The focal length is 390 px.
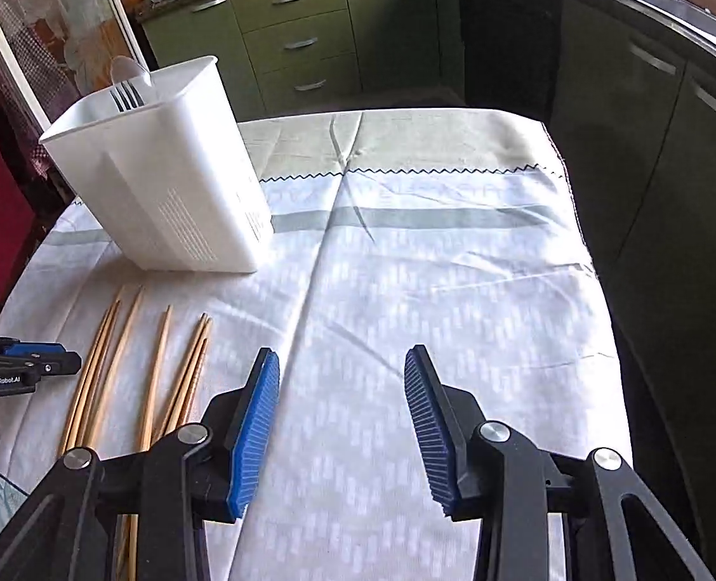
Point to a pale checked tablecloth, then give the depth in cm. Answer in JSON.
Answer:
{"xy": [404, 260], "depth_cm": 28.4}

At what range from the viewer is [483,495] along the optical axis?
2.69 inches

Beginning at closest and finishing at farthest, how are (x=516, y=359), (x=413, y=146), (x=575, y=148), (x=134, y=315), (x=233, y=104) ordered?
(x=516, y=359)
(x=134, y=315)
(x=413, y=146)
(x=575, y=148)
(x=233, y=104)

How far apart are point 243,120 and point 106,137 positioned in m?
1.710

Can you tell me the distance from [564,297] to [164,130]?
10.69 inches

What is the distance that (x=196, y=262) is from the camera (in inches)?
11.54

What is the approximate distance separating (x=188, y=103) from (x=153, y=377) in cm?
18.7

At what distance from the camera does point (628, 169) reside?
2.248 feet

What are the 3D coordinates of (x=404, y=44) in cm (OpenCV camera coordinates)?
(22.3, -110.4, 150.9)

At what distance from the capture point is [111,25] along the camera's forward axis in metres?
0.978

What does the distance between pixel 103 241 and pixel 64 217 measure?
0.407ft

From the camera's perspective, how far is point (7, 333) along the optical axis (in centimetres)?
30.2

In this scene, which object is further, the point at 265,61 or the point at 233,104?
the point at 233,104

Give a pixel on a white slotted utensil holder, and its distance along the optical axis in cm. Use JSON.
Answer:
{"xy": [163, 184], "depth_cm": 22.0}

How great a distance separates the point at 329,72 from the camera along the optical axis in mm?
1574

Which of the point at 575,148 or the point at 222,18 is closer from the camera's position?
the point at 575,148

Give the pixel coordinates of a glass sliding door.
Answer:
(42, 6)

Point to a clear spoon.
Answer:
(128, 70)

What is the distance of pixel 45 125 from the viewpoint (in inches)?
25.53

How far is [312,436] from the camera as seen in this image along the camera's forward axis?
217mm

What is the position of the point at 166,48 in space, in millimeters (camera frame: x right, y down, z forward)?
(-806, -1021, 1281)
